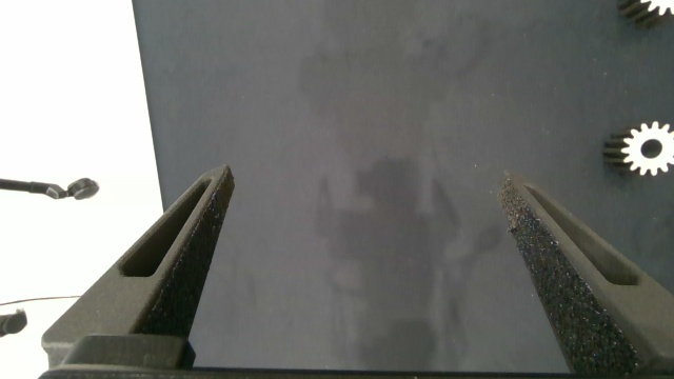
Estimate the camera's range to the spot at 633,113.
28.7 cm
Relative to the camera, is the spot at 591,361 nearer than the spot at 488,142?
Yes
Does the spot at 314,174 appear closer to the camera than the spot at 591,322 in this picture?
No
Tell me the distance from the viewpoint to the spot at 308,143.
33.6 cm
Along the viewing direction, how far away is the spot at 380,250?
33.6 cm
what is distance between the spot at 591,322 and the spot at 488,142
25.6 cm
